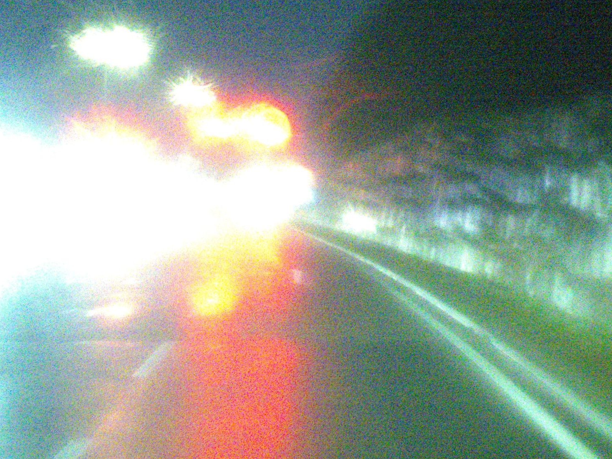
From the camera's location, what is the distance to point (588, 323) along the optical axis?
1472cm

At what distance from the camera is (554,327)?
48.7 ft

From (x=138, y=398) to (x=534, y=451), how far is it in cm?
336

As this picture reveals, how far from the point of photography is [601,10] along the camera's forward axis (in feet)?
99.5

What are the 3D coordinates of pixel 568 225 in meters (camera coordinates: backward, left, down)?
(-17.31, -3.21, -0.05)

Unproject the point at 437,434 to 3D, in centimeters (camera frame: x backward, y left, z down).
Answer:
(-905, -84, 130)

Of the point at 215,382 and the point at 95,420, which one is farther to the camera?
the point at 215,382

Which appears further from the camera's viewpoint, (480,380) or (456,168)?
(456,168)

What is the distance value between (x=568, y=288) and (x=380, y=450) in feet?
29.0

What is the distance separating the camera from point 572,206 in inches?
697

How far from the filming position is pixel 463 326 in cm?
1592

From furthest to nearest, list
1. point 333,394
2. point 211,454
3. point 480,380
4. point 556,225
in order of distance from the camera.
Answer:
point 556,225
point 480,380
point 333,394
point 211,454

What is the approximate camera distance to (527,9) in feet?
120

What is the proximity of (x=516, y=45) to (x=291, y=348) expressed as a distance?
2276 centimetres

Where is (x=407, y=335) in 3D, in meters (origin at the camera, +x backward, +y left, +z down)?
(-15.19, -1.09, 1.13)

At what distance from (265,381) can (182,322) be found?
5.51 metres

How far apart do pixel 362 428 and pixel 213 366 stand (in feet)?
10.9

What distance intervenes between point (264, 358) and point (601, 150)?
5414 mm

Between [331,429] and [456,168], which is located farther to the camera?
[456,168]

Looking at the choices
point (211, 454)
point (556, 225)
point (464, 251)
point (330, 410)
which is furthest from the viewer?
point (464, 251)

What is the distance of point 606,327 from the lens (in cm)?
1418

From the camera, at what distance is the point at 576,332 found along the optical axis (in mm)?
14224

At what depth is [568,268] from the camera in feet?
55.0
